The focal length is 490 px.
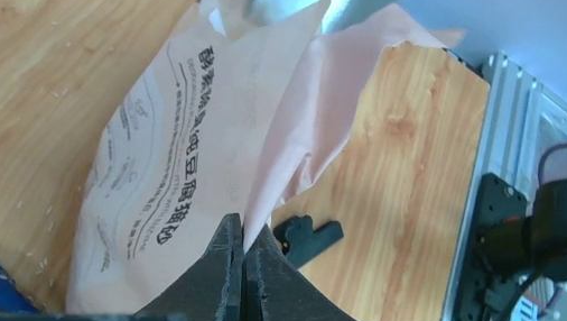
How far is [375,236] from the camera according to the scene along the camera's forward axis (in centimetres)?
51.9

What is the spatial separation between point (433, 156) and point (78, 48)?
41.5 cm

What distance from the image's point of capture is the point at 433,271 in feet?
1.77

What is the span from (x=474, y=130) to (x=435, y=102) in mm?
67

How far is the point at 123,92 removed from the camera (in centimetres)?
44.1

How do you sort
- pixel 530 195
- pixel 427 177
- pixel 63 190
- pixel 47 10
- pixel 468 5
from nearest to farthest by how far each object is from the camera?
pixel 63 190 < pixel 47 10 < pixel 427 177 < pixel 530 195 < pixel 468 5

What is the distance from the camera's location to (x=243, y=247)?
4.60 inches

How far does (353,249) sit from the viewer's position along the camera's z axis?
50.1 centimetres

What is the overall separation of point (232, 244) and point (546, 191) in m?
0.47

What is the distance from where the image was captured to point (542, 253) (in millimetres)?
485

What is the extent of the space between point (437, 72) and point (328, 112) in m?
0.54

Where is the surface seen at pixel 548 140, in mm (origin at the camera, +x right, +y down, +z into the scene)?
(376, -28, 716)

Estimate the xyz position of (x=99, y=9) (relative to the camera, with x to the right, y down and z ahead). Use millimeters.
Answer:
(-179, -146, 458)

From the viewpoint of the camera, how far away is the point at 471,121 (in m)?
0.66

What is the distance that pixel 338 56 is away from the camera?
168 mm

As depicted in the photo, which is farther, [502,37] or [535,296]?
[502,37]

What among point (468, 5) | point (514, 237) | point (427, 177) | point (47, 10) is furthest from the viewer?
point (468, 5)

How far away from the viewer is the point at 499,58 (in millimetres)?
730

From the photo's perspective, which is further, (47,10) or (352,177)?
(352,177)

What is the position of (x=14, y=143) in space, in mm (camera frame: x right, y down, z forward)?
(-221, -14, 382)

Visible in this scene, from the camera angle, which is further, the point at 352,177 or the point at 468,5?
the point at 468,5

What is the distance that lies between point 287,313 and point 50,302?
1.112 feet

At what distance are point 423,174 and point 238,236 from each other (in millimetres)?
490
